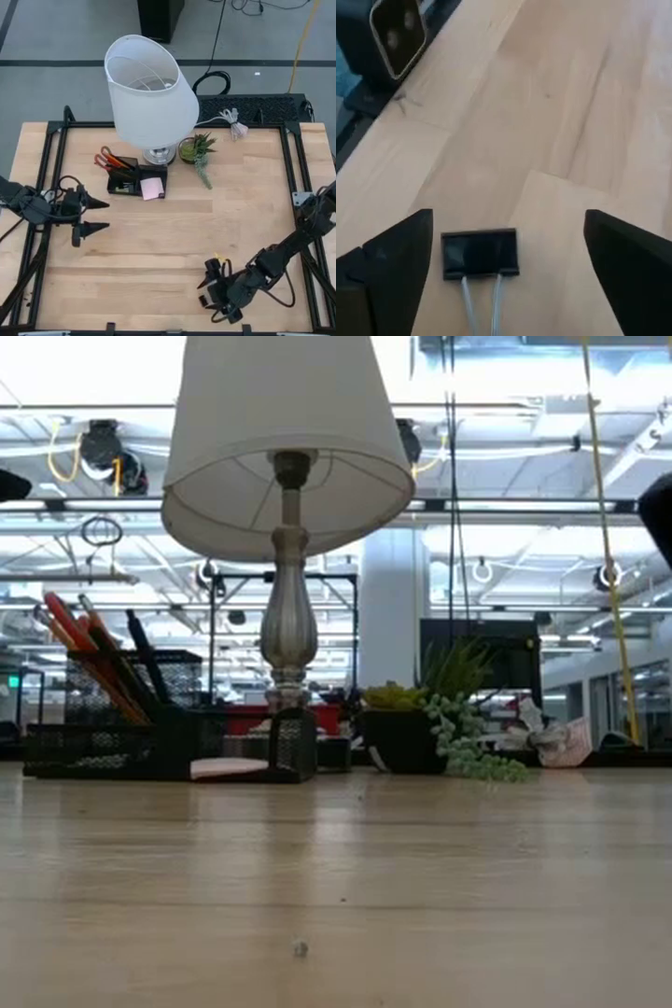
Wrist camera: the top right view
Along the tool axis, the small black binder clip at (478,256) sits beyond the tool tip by 2 centimetres.
